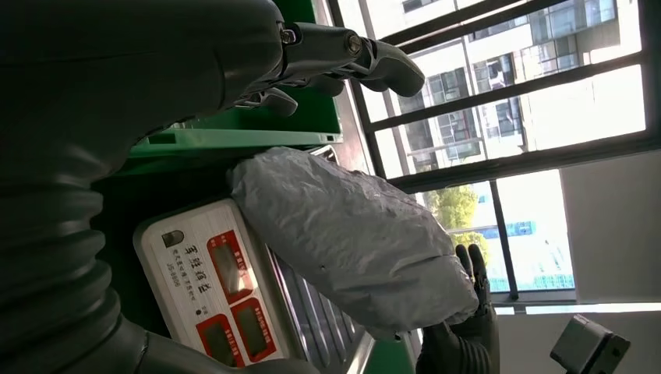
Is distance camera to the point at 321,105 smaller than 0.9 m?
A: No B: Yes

B

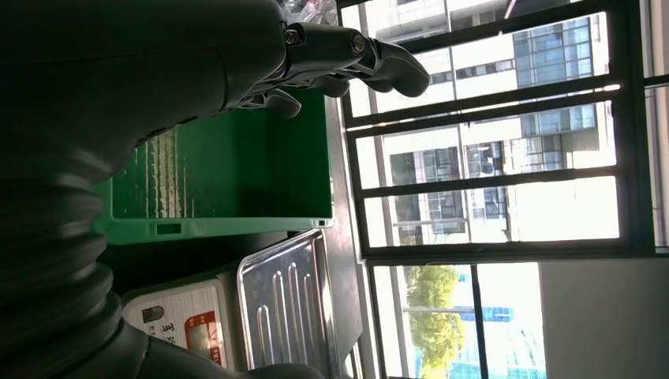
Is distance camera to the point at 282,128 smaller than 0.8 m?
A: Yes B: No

A

